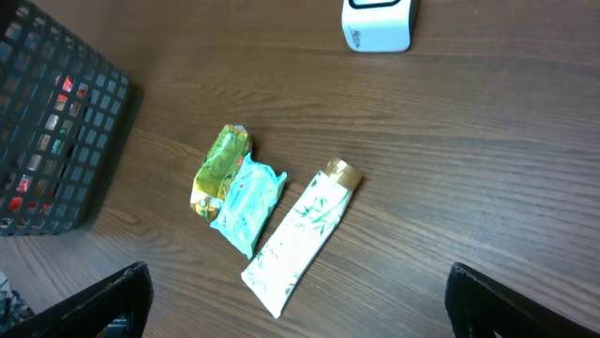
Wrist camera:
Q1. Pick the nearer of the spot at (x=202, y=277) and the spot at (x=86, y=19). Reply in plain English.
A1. Of the two, the spot at (x=202, y=277) and the spot at (x=86, y=19), the one nearest the camera is the spot at (x=202, y=277).

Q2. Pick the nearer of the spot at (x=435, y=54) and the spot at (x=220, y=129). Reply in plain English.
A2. Of the two, the spot at (x=435, y=54) and the spot at (x=220, y=129), the one nearest the camera is the spot at (x=435, y=54).

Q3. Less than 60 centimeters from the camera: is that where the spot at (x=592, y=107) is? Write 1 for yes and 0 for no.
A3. 1

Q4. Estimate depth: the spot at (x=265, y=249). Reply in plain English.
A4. The spot at (x=265, y=249) has a depth from the camera of 39.3 centimeters.

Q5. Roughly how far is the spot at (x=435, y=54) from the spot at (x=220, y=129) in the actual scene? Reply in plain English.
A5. The spot at (x=435, y=54) and the spot at (x=220, y=129) are 35.4 centimeters apart.

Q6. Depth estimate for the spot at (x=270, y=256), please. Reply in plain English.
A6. The photo places the spot at (x=270, y=256) at a depth of 38.7 centimeters.

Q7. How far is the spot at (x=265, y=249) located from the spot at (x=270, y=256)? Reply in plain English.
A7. The Euclidean distance from the spot at (x=265, y=249) to the spot at (x=270, y=256) measures 1.2 centimeters.

